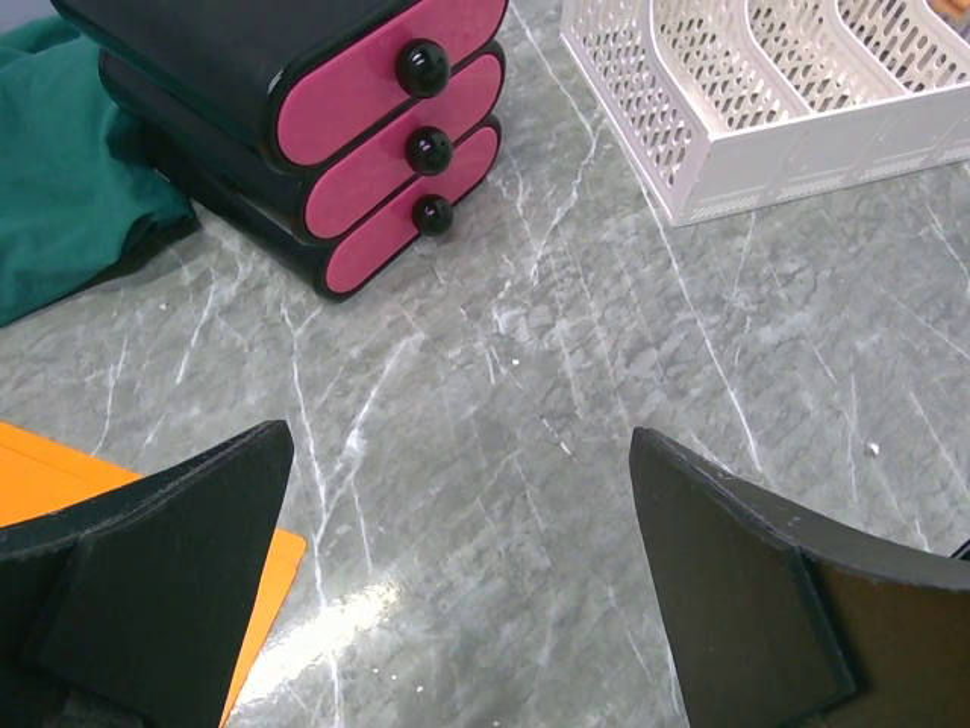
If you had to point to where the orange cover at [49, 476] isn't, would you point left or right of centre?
Right
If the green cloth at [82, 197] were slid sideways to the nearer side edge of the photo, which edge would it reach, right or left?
Left
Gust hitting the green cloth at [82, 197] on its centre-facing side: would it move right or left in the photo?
Left
